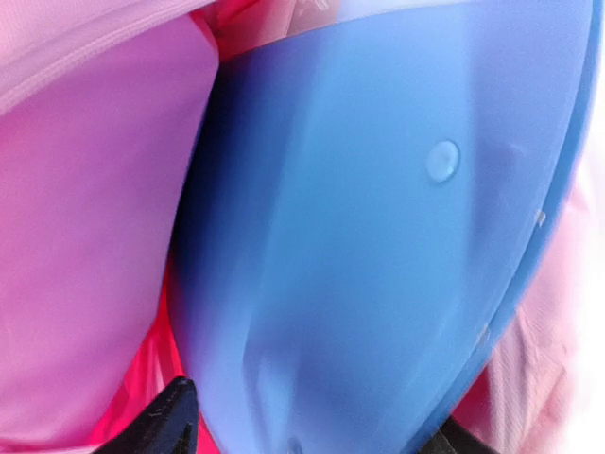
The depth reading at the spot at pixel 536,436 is four inches.
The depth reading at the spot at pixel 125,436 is two inches.
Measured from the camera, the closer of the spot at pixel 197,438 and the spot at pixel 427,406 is the spot at pixel 427,406.
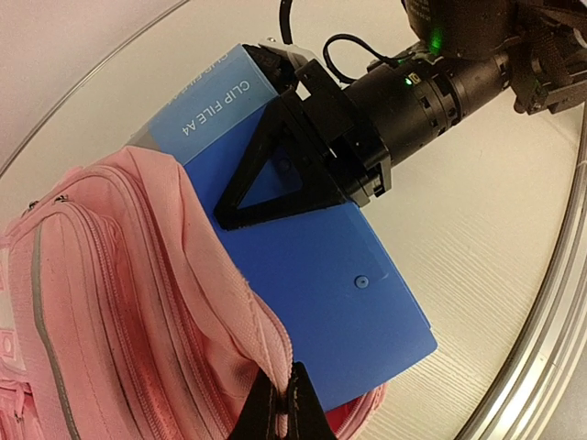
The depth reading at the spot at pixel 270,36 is sixteen inches.
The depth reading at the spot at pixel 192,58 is sixteen inches.
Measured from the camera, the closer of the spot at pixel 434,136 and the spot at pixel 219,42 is the spot at pixel 434,136.
